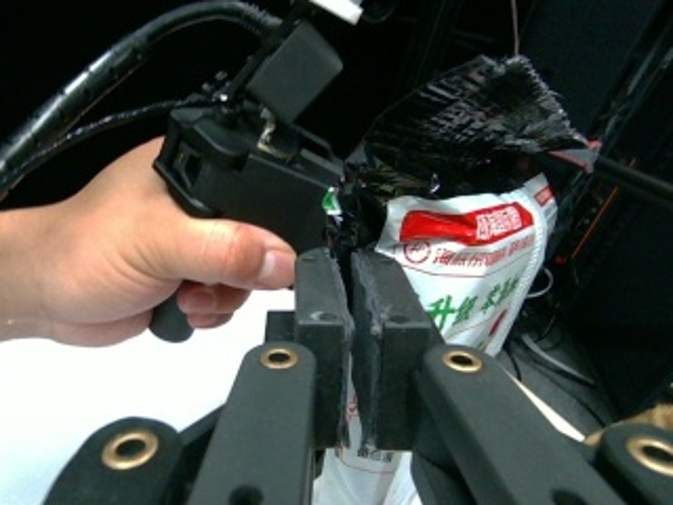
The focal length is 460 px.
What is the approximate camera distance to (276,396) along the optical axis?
0.06 meters

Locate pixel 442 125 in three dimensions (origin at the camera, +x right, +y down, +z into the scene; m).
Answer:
(0.023, -0.028, 0.104)

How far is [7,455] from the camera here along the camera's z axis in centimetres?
23.1

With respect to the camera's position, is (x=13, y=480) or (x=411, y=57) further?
(x=411, y=57)

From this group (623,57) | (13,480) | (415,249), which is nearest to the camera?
(415,249)

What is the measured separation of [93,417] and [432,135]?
26.4 centimetres

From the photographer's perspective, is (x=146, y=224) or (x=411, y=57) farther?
(x=411, y=57)

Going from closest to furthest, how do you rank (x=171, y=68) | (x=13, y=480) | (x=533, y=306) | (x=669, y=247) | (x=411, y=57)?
(x=13, y=480) → (x=171, y=68) → (x=411, y=57) → (x=669, y=247) → (x=533, y=306)

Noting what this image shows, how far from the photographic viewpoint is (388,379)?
0.08 metres

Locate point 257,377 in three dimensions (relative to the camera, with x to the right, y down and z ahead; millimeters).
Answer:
(-11, 18, 65)

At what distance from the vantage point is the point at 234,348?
347mm

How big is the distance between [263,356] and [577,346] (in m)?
1.76

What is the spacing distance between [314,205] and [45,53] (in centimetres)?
81.8

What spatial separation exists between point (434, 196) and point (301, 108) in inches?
2.74

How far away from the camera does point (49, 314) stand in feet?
0.55

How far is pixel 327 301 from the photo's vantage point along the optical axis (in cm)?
8.4

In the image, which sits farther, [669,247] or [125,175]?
[669,247]

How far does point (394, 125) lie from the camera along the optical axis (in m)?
0.11

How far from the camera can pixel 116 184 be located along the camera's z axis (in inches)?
6.44

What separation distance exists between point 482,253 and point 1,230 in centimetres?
16.7

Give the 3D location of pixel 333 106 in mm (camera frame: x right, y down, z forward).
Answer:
(-10, -367, 1150)

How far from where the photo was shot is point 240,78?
0.15m
